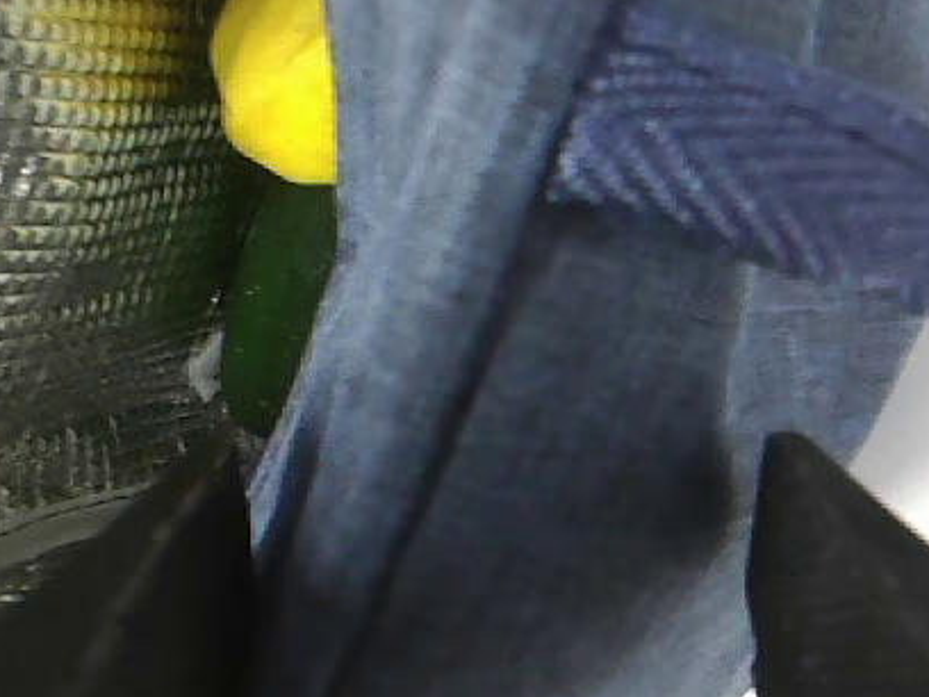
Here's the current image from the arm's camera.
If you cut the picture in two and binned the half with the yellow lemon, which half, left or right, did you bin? left
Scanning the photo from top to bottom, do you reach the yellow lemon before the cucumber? yes
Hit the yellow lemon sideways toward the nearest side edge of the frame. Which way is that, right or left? left
